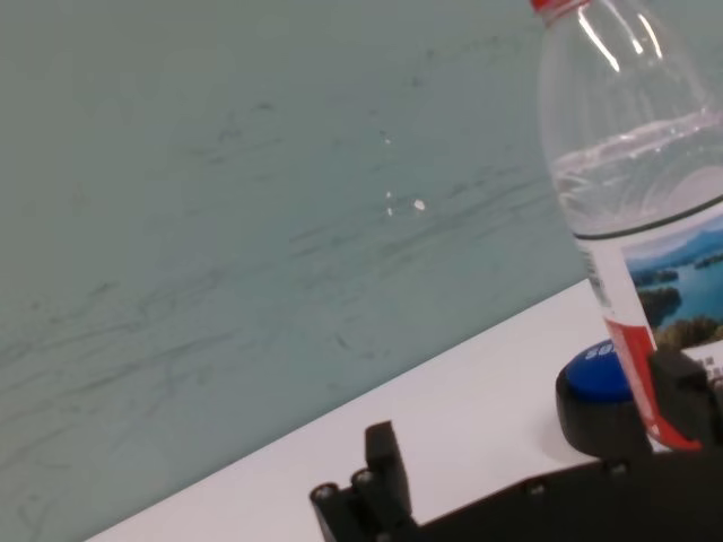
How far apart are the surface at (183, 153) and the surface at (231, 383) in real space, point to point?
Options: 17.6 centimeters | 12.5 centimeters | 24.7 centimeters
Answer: 17.6 centimeters
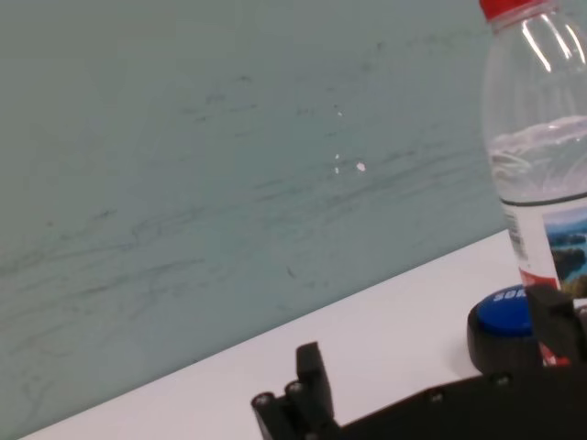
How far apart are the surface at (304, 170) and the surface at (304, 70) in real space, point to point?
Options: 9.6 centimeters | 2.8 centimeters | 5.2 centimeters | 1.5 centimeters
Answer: 9.6 centimeters
